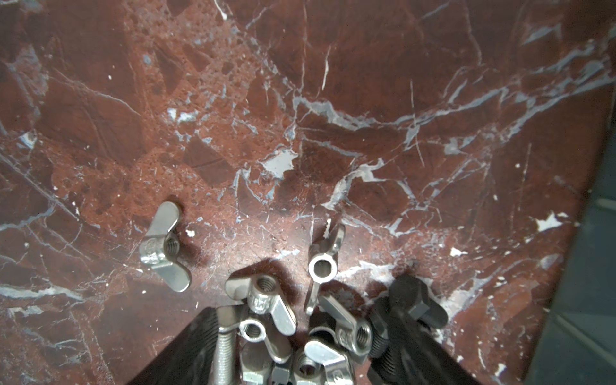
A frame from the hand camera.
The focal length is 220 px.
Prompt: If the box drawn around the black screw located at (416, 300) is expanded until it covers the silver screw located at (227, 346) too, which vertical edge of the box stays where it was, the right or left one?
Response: right

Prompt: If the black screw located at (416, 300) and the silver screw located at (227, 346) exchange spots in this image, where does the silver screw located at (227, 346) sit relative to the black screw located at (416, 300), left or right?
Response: right

